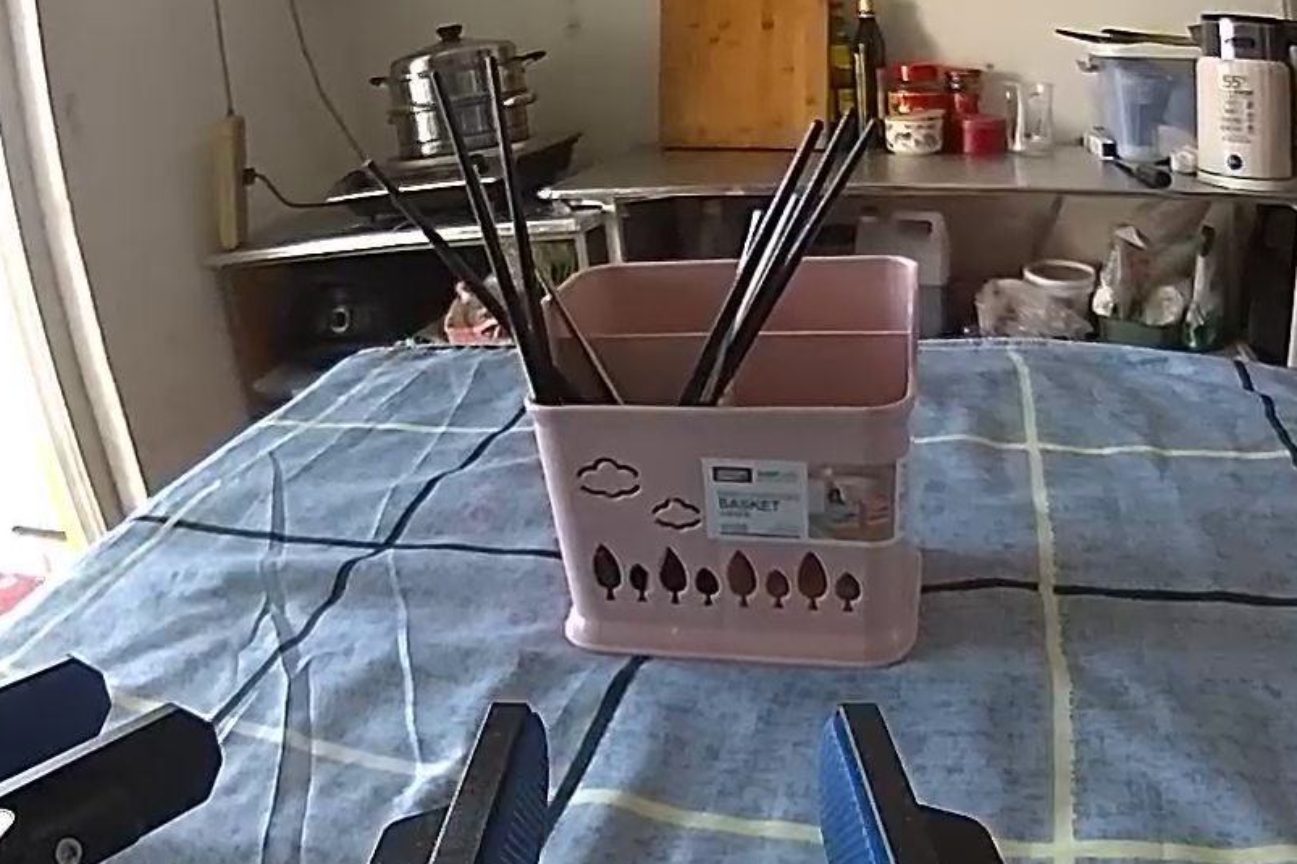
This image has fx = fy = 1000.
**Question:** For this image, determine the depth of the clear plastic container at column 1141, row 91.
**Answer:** about 1320 millimeters

